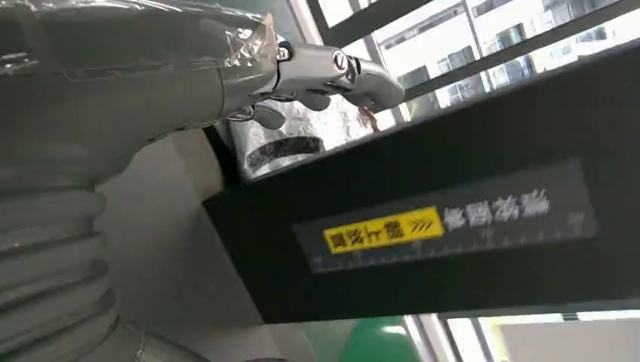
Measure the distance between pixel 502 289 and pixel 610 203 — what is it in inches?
3.23

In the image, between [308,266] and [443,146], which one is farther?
[308,266]

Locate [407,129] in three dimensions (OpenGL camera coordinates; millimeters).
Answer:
(52, 34, -204)

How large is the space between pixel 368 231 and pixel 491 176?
0.302 ft

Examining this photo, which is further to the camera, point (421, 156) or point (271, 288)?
point (271, 288)

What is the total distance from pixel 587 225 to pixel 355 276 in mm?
156

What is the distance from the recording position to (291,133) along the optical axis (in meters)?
0.368

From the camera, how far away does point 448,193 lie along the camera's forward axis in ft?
0.677

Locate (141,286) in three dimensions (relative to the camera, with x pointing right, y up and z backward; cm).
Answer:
(-13.6, -7.7, -23.8)

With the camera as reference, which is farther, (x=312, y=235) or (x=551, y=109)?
(x=312, y=235)

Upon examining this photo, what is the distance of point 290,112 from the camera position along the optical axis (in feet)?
1.232

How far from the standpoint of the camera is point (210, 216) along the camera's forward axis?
30.9 cm

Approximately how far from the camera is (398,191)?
221 millimetres

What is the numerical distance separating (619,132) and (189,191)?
12.13 inches

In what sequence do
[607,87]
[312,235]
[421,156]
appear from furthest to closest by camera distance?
1. [312,235]
2. [421,156]
3. [607,87]

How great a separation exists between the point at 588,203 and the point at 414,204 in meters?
0.095

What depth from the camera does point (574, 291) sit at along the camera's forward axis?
19.5 centimetres

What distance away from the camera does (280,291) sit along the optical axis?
0.993 ft

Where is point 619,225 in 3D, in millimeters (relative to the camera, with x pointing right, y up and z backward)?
(159, -23, -173)

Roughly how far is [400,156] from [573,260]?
0.119 m

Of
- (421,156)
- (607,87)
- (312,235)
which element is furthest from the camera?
(312,235)

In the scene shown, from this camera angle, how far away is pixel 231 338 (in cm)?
29.4

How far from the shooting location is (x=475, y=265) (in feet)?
0.707
